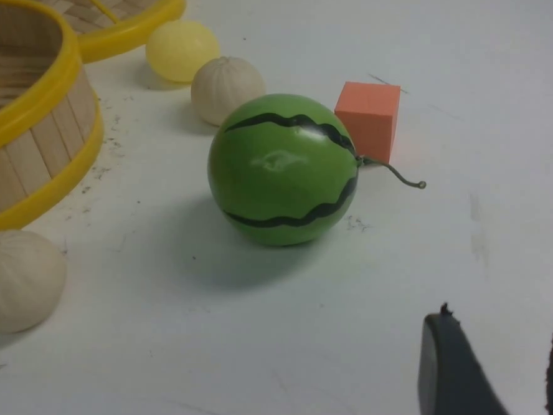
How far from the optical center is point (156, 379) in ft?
0.804

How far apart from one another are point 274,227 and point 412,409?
0.323ft

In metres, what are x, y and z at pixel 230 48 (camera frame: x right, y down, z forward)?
(-0.037, -0.129, 0.462)

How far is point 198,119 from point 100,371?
19.6 centimetres

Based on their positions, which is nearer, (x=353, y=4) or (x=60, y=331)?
(x=60, y=331)

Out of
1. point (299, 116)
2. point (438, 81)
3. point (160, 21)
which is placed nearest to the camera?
point (299, 116)

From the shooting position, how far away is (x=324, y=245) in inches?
11.59

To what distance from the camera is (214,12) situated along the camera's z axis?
0.514m

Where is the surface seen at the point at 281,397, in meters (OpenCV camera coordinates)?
(0.002, 0.079, 0.233)

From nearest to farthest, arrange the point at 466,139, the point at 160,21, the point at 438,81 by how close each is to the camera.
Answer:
the point at 466,139, the point at 438,81, the point at 160,21

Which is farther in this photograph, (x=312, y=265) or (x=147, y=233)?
(x=147, y=233)

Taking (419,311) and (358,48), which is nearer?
(419,311)

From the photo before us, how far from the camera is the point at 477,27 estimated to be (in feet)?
1.494

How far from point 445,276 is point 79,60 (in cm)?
24.6

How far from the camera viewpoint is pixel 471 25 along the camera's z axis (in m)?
0.458

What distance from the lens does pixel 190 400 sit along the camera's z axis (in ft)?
0.776

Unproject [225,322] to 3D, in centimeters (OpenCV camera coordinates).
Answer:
(-2.4, 5.4, 26.4)

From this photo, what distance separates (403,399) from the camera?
22.9cm

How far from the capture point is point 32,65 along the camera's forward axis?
40.4 centimetres

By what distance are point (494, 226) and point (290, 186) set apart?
0.387ft

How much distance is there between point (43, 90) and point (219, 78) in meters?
0.105

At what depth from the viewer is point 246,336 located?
10.12 inches
